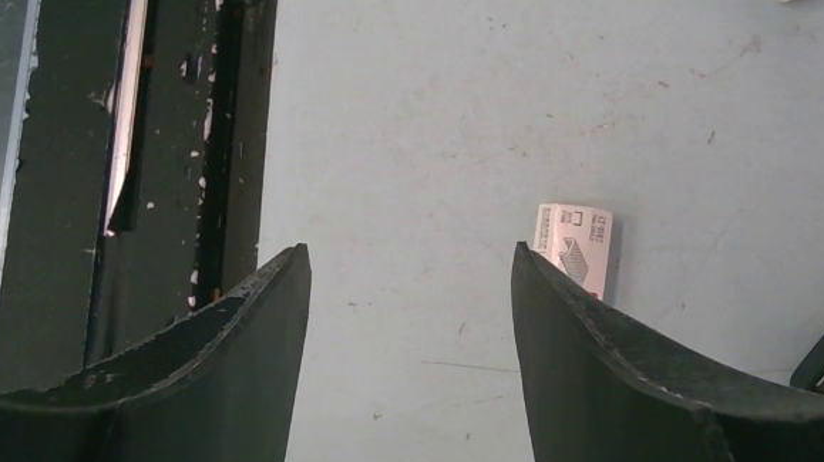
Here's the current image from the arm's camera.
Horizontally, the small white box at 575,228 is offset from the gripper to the right.
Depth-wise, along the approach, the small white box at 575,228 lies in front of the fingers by 0.10 meters.
